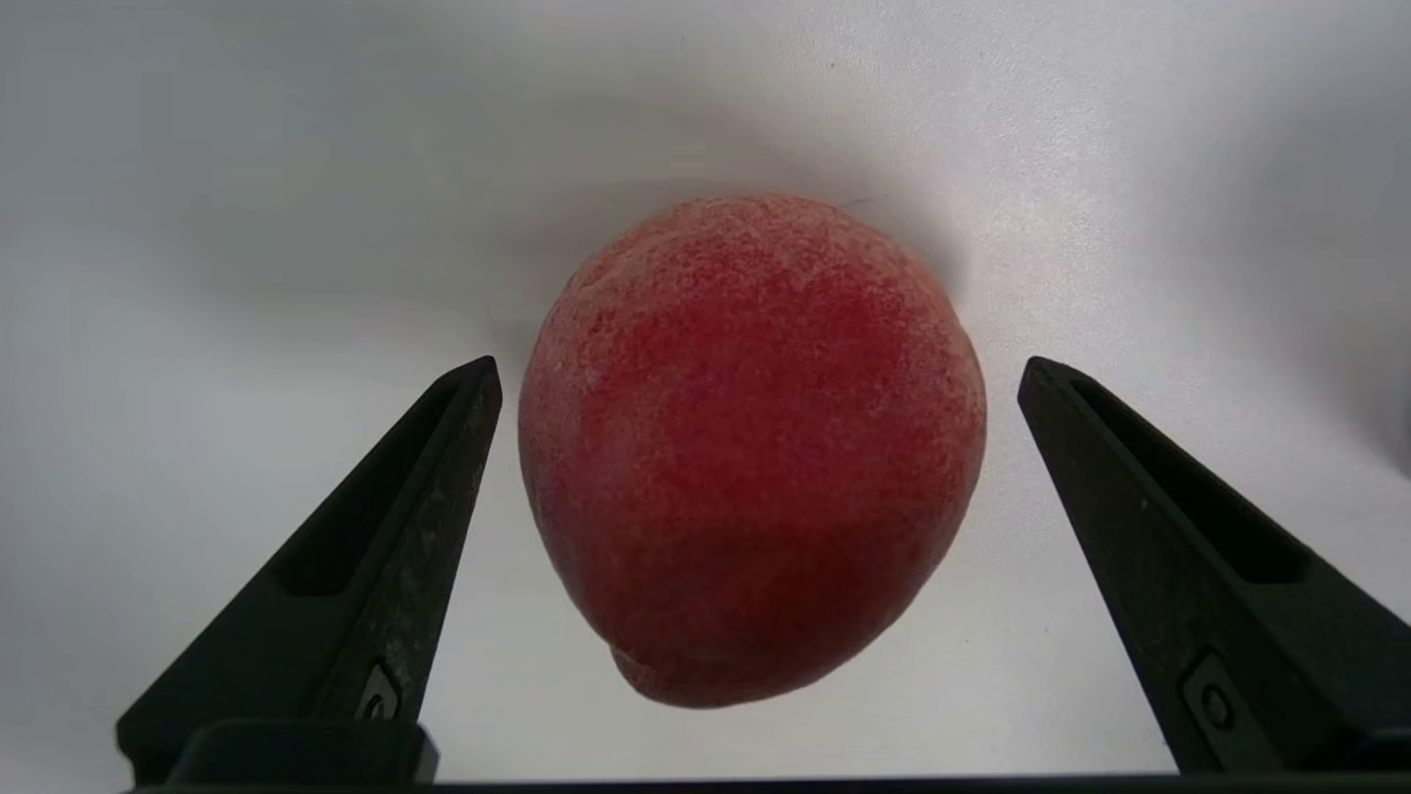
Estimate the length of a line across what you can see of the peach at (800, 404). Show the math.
Physical size ≈ 6.1 cm
Edge pixels: (556, 568), (950, 304)
Size in the image = √((950 - 556)² + (568 - 304)²) = 474 px
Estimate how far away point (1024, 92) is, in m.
0.125
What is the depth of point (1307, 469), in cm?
16.6
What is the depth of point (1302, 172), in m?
0.132
